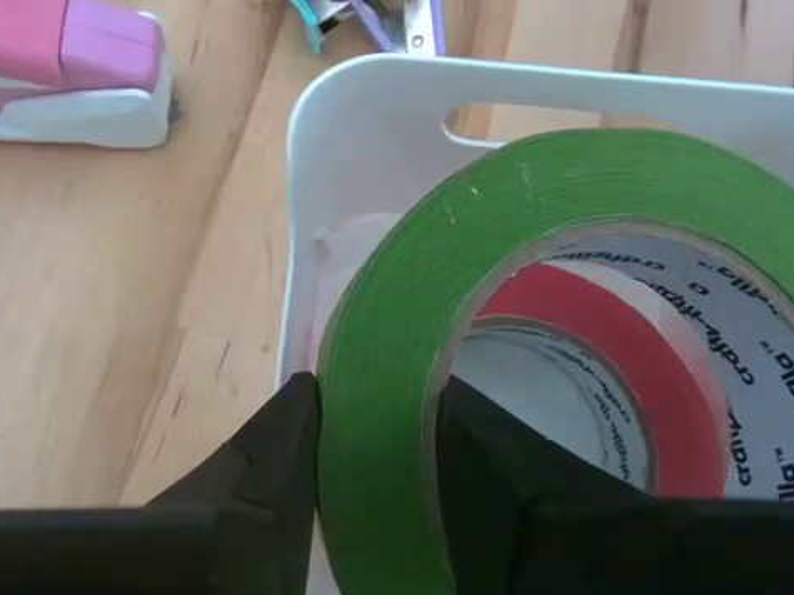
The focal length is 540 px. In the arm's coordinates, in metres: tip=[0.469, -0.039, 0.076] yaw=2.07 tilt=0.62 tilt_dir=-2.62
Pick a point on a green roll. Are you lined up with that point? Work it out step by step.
Green roll: at (379, 364)
Going straight down, the gripper lands at: (373, 395)
Gap right in the image ≈ 0.000 m
Gap up in the image ≈ 0.004 m
Image right, in the arm's axes = (cos(yaw), sin(yaw)) = (cos(2.07), sin(2.07)) = (-0.479, 0.878)
Image up, in the arm's axes = (-sin(yaw), cos(yaw)) = (-0.878, -0.479)
Move = gap right · image right + gap up · image up = 0.000 · (-0.479, 0.878) + 0.004 · (-0.878, -0.479) = (-0.004, -0.002) m
Target = tip + move = (0.469, -0.039) + (-0.004, -0.002) = (0.465, -0.041) m
Distance to move = √((-0.004)² + (-0.002)²) = 0.004 m
Lined up (within 0.02 m)? 0.004 < 0.02, so yes
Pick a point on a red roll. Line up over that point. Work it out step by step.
Red roll: at (626, 360)
Going straight down, the gripper lands at: (373, 395)
Gap right in the image ≈ 0.068 m
Gap up in the image ≈ 0.011 m
Image right, in the arm's axes = (cos(yaw), sin(yaw)) = (cos(2.07), sin(2.07)) = (-0.479, 0.878)
Image up, in the arm's axes = (-sin(yaw), cos(yaw)) = (-0.878, -0.479)
Move = gap right · image right + gap up · image up = 0.068 · (-0.479, 0.878) + 0.011 · (-0.878, -0.479) = (-0.042, 0.054) m
Target = tip + move = (0.469, -0.039) + (-0.042, 0.054) = (0.427, 0.015) m
Distance to move = √((-0.042)² + 0.054²) = 0.068 m
Lined up already (within 0.02 m)? 0.068 ≥ 0.02, so no
